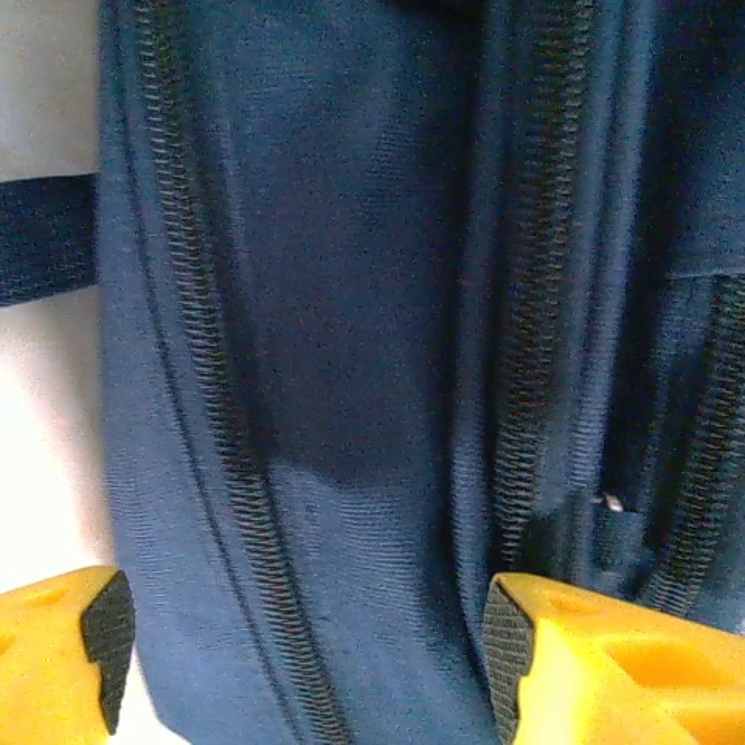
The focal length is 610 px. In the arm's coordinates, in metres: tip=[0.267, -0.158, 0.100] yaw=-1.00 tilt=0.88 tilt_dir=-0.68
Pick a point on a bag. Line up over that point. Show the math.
Bag: pixel (345, 388)
Where the gripper would land: (41, 466)
Offset right in the image ≈ 0.018 m
Offset up in the image ≈ 0.029 m
Image right, in the arm's axes = (cos(yaw), sin(yaw)) = (cos(-1.00), sin(-1.00)) = (0.540, -0.841)
Image up, in the arm's axes = (-sin(yaw), cos(yaw)) = (0.841, 0.540)
Move = offset right · image right + offset up · image up = 0.018 · (0.540, -0.841) + 0.029 · (0.841, 0.540) = (0.034, 0.001) m
New position = tip + move = (0.267, -0.158) + (0.034, 0.001) = (0.301, -0.157) m
Length of the move = √(0.034² + 0.001²) = 0.034 m
Lined up already (within 0.02 m)? 0.034 ≥ 0.02, so no
